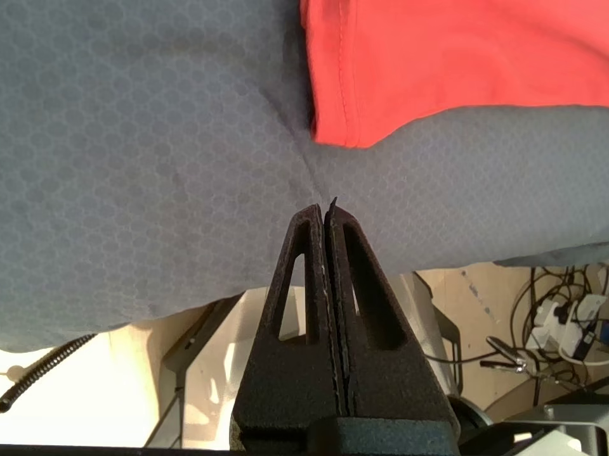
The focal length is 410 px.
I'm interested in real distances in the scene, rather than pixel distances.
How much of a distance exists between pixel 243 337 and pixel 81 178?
17.08 inches

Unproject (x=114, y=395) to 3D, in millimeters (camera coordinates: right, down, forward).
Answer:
(-321, 283, 675)

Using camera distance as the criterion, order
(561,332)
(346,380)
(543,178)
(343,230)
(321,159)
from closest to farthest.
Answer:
(346,380) → (343,230) → (321,159) → (543,178) → (561,332)

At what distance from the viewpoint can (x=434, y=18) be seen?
0.224m

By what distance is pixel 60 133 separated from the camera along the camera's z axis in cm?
15.7

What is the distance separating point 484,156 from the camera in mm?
277

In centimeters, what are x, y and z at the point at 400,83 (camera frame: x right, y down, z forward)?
(4.9, -7.5, 21.8)

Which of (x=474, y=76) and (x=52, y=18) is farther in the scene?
(x=474, y=76)

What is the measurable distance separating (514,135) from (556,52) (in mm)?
57

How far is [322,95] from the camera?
190 mm

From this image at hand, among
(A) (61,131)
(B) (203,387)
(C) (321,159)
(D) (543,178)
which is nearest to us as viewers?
(A) (61,131)

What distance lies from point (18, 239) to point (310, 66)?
14.6 centimetres

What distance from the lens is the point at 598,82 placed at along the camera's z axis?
0.997 ft

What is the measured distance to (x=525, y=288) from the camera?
3.921 ft

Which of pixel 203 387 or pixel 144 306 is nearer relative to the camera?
pixel 144 306

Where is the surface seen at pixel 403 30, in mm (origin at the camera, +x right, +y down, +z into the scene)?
(50, -101, 214)

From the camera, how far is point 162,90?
0.171m

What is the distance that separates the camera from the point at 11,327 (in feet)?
0.629

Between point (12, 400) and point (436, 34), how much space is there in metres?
0.747

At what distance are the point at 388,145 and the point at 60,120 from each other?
16.4 centimetres

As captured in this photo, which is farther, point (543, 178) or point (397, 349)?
point (543, 178)

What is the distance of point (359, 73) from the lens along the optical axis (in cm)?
19.8

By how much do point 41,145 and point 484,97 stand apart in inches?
9.44
